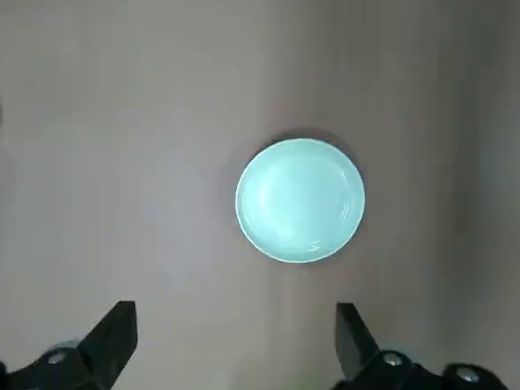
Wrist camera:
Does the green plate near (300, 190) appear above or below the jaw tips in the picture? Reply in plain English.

The green plate near (300, 190) appears above the jaw tips in the picture.

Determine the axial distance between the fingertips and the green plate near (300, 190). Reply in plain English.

The approach-axis offset between the TCP and the green plate near (300, 190) is 39.2 centimetres.

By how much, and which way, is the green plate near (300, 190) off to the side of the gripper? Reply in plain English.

The lateral shift required before the jaws line up with the green plate near (300, 190) is 7.2 centimetres to the right.

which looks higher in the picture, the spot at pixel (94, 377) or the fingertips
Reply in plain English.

In the picture, the fingertips appear higher than the spot at pixel (94, 377).

